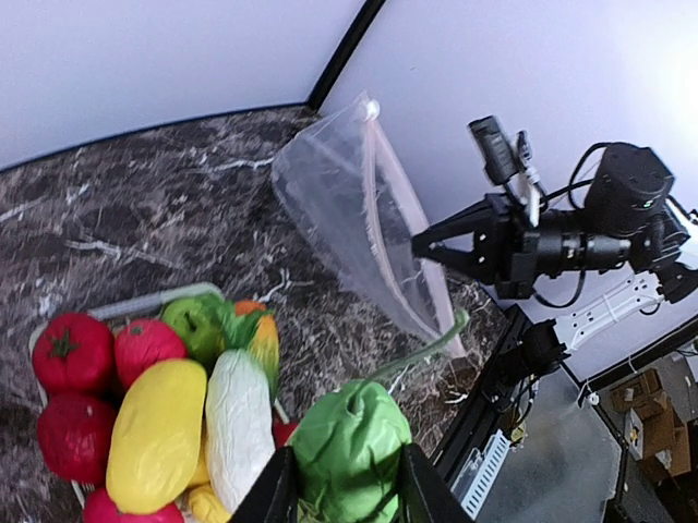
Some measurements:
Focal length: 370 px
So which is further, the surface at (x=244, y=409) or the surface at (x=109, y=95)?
surface at (x=109, y=95)
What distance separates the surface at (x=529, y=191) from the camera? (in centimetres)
26.8
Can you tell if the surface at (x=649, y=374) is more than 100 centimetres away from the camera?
Yes.
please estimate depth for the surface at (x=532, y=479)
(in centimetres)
53.2
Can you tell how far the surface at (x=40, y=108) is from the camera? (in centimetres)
39.6
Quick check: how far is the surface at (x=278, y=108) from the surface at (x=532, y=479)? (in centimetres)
93.7
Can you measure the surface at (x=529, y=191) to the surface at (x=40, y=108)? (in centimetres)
63.0
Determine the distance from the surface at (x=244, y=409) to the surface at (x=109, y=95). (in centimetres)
53.9
